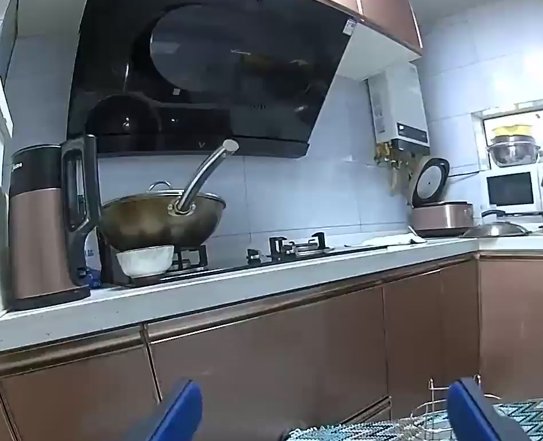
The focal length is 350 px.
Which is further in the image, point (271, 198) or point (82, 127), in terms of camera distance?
point (271, 198)

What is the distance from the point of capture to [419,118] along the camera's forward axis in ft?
5.771

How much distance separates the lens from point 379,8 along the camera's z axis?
4.022 feet

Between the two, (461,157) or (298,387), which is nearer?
(298,387)

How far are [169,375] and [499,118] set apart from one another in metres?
1.961

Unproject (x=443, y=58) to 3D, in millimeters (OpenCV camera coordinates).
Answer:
(971, -1025, 1784)

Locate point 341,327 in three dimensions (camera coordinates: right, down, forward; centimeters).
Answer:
(15.0, 23.1, 73.0)

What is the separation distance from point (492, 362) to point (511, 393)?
152 mm

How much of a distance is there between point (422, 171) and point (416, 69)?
671 millimetres

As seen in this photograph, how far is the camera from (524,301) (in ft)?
3.244

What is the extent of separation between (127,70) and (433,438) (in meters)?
1.059

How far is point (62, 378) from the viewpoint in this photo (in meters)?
0.416

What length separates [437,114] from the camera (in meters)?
1.844

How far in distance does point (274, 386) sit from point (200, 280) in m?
0.249

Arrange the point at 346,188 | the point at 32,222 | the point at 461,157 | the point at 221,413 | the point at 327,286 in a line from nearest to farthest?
the point at 32,222 < the point at 221,413 < the point at 327,286 < the point at 346,188 < the point at 461,157

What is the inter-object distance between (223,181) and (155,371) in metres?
0.842

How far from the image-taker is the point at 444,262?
3.291 ft

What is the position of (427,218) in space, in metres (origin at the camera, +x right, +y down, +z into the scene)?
(0.770, -0.027, 1.633)

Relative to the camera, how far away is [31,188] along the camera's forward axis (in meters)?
0.475

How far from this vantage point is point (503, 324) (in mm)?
1055

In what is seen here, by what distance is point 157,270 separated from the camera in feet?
2.011

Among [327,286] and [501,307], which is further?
[501,307]

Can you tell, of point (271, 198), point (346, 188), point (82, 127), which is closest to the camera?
point (82, 127)
